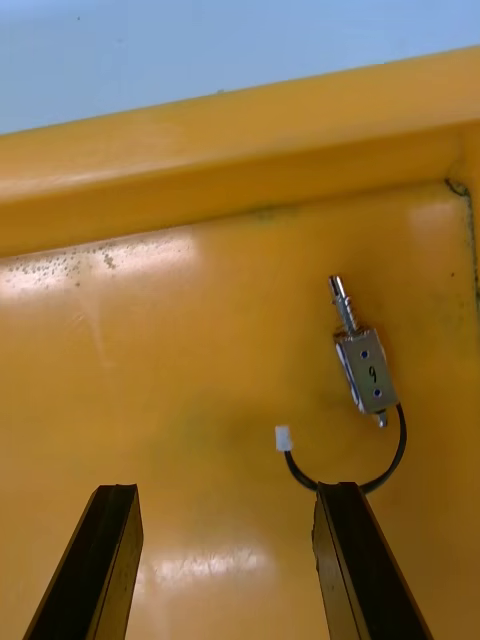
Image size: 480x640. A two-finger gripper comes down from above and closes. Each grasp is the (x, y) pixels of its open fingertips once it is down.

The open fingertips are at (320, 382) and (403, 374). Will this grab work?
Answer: Yes

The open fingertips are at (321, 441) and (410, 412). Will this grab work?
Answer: No

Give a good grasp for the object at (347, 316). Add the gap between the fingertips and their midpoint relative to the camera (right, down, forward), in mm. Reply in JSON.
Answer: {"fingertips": [[310, 364], [401, 336]], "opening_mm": 37, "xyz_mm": [49, 16, 153]}

